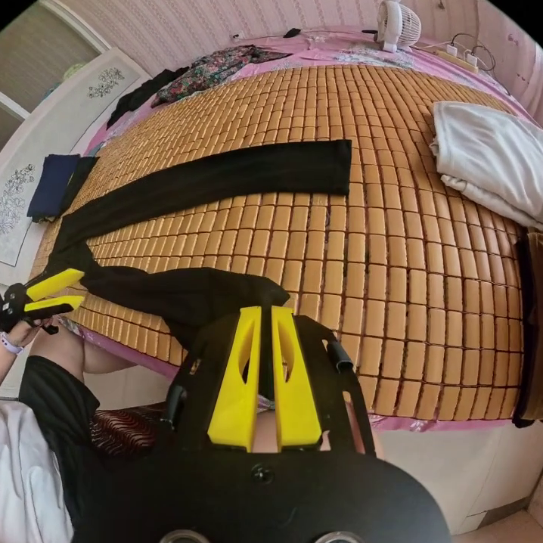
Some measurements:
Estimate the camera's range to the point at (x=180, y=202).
Roughly 13.9 in from the viewpoint.
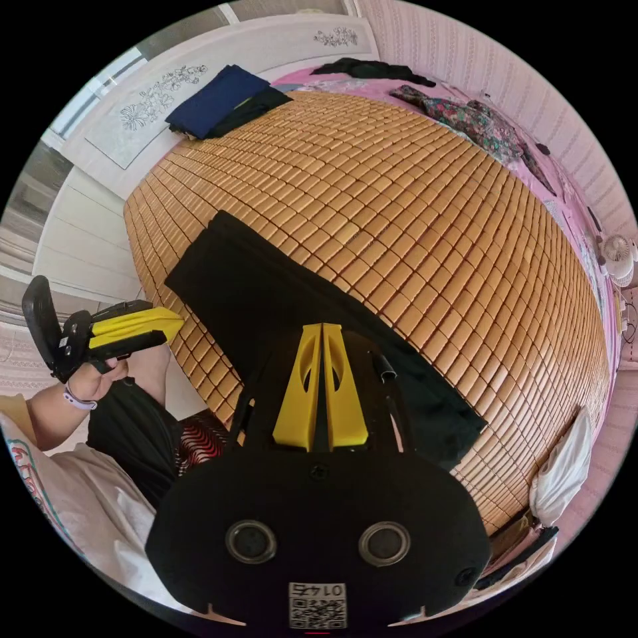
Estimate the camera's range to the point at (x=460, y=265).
Roughly 8.7 in from the viewpoint.
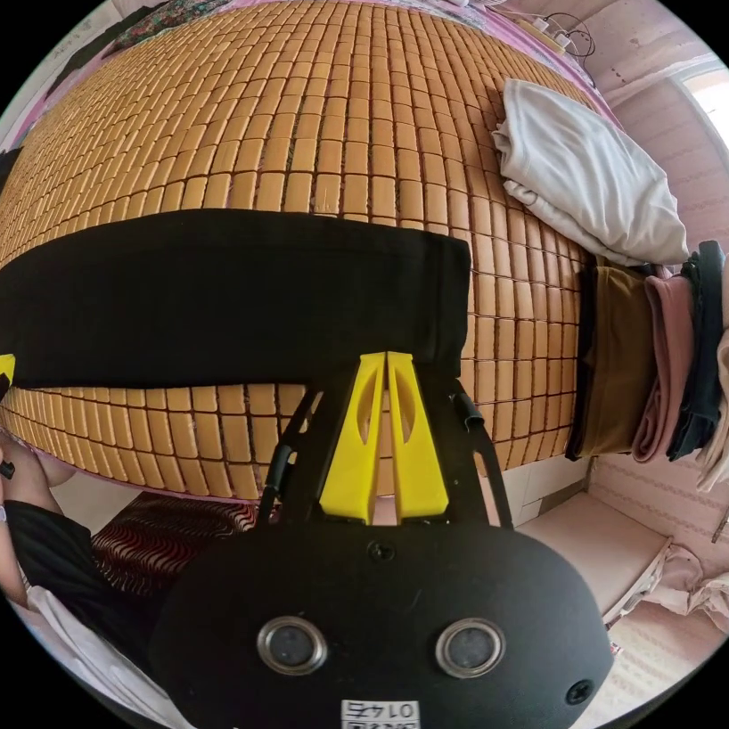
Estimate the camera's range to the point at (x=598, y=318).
Roughly 7.9 in from the viewpoint.
